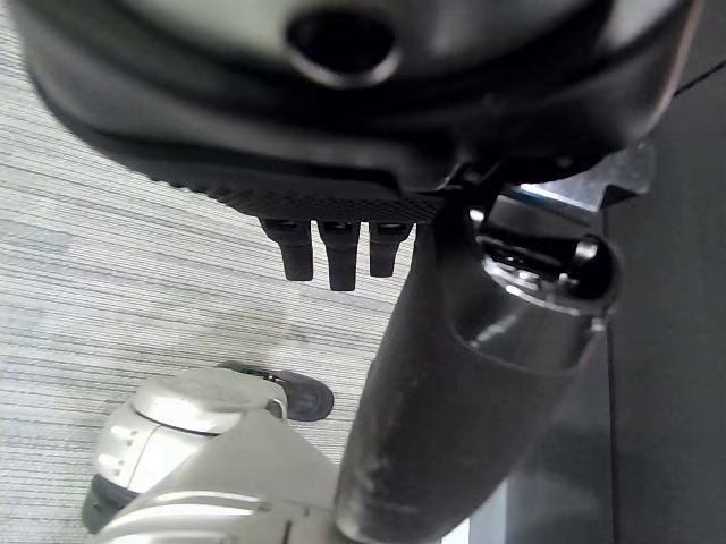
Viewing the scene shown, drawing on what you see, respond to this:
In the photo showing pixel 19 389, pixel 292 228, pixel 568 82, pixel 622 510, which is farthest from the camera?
pixel 622 510

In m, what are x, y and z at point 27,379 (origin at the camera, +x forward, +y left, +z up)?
(0.449, 0.457, -0.120)

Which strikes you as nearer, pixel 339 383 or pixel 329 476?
pixel 329 476

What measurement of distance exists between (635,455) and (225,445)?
0.632 metres

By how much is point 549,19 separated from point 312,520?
13.9 centimetres

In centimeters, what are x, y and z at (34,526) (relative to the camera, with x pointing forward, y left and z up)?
(42.2, 43.0, -30.0)

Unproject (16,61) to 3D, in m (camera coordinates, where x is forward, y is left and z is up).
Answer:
(0.503, 0.544, 0.341)

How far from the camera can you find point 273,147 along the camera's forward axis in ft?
0.172

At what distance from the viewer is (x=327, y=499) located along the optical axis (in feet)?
0.453

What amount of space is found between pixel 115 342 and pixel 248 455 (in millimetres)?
445

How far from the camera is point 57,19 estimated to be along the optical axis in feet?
0.133

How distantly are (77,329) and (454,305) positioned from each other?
60.1 cm

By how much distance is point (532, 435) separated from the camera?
6.3 centimetres

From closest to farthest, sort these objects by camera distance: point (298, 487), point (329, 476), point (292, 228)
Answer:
1. point (292, 228)
2. point (298, 487)
3. point (329, 476)

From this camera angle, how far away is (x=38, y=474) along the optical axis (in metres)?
0.436

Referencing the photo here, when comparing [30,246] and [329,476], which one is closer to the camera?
[329,476]

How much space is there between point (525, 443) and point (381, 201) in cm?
5.4

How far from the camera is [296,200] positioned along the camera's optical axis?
0.235 feet

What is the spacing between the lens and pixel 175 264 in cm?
53.1

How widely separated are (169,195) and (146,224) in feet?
0.189

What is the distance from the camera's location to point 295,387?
0.510m

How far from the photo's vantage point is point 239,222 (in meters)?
0.574
